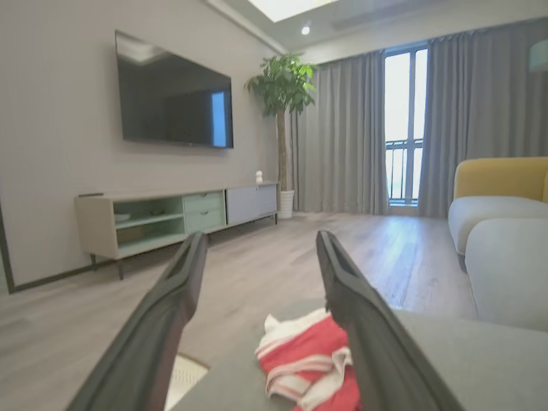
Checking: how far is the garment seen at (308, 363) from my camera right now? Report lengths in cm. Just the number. 31.0
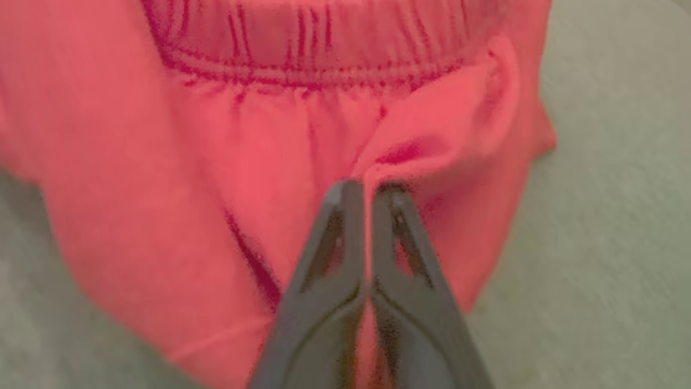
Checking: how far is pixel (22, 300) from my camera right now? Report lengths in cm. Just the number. 12.1
